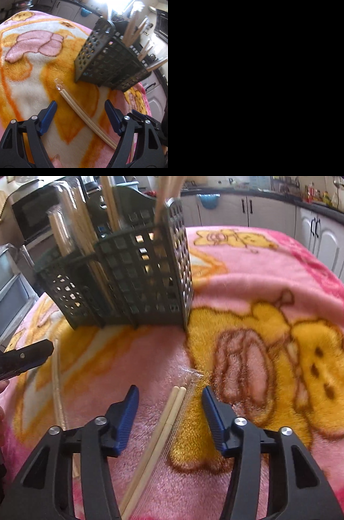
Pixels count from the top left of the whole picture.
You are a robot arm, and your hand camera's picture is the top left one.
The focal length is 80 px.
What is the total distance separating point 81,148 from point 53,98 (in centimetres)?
9.6

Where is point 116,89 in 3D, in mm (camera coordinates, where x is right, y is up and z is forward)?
(98, -17, 223)

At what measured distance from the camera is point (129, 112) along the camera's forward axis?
205 millimetres

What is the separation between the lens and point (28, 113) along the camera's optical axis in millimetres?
85

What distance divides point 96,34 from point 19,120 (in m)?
0.179

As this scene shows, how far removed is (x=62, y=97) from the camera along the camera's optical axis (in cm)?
12.6

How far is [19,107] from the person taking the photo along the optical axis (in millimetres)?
80

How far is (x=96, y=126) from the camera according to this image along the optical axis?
12.8 centimetres

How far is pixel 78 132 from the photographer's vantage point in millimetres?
109

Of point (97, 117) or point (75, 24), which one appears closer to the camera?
point (97, 117)

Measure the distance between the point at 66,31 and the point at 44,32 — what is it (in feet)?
0.321

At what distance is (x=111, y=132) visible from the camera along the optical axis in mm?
137

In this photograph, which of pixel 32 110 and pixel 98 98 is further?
pixel 98 98

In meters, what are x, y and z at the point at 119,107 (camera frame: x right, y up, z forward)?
(0.094, -0.061, 0.189)

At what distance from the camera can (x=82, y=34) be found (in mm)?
319

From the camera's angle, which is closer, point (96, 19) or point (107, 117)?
point (107, 117)

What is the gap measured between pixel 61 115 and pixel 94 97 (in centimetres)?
7.9
